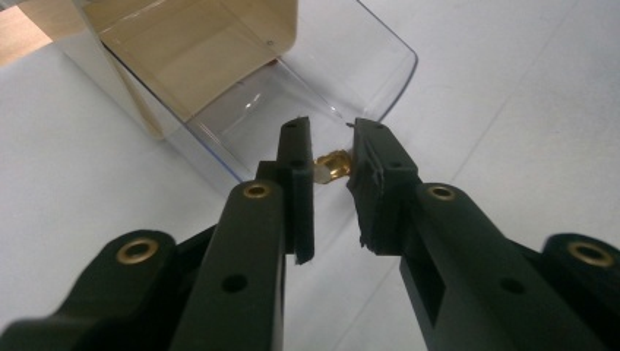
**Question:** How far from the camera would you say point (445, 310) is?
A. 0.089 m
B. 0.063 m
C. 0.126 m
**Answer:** B

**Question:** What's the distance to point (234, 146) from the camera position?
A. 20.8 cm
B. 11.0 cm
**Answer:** A

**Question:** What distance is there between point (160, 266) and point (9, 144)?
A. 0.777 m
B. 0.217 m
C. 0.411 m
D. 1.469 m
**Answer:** B

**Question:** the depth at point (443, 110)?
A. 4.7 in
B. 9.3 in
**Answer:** B

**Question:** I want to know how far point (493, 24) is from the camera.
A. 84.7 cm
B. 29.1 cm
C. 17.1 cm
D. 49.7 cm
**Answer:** B

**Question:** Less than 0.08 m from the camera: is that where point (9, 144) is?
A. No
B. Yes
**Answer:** A

